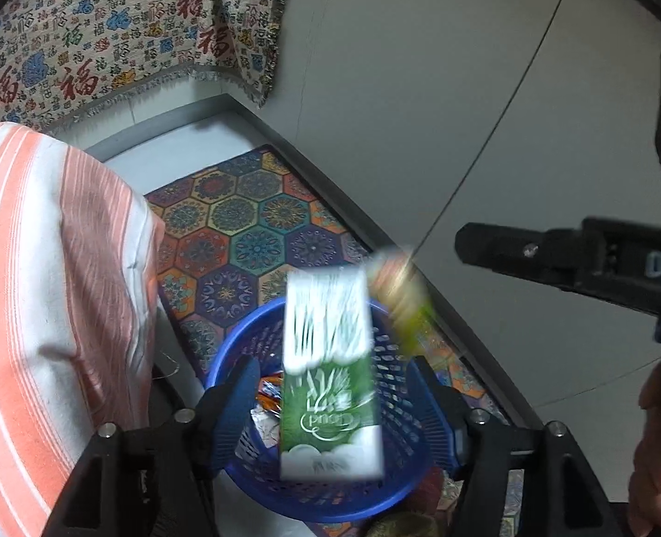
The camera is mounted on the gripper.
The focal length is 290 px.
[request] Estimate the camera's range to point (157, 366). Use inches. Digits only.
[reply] 17.2
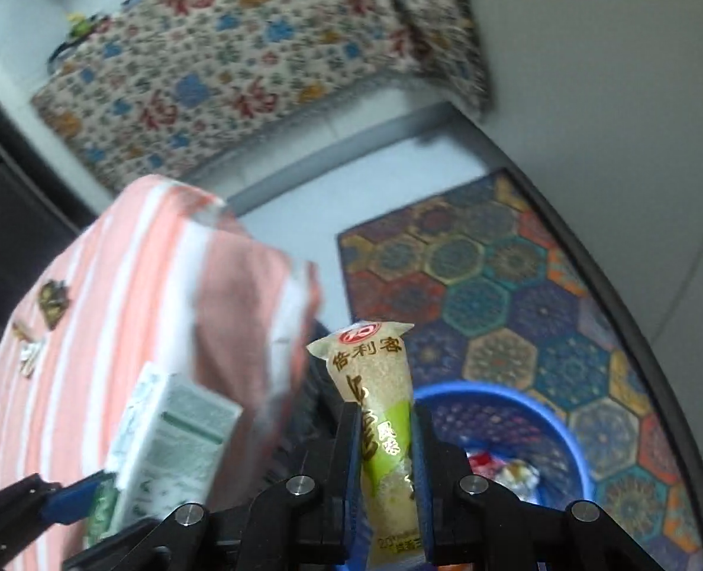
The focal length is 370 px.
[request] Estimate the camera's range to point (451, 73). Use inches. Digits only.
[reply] 26.9
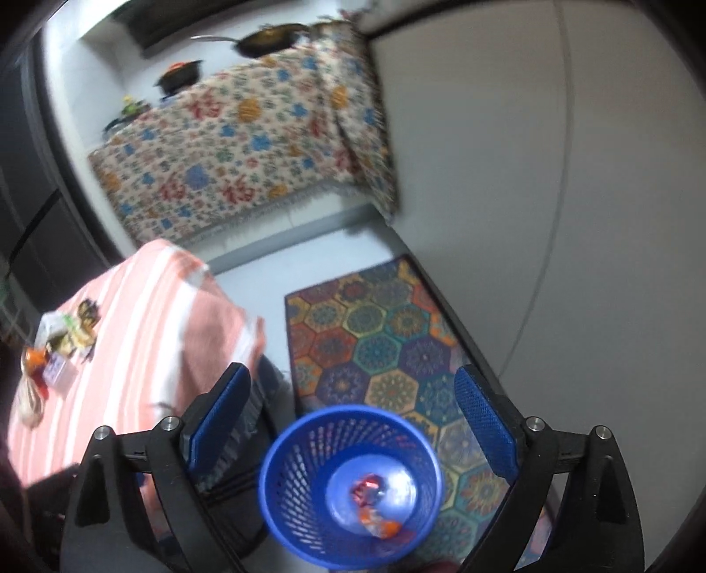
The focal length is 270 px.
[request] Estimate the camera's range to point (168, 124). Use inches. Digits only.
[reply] 25.6
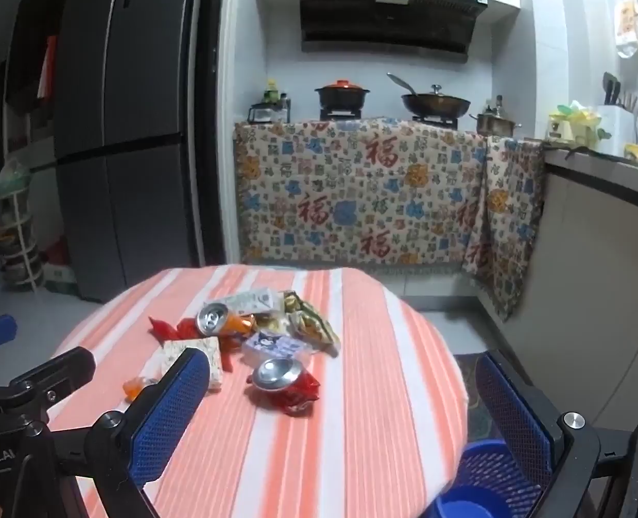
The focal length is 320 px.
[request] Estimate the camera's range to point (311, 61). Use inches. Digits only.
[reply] 58.2
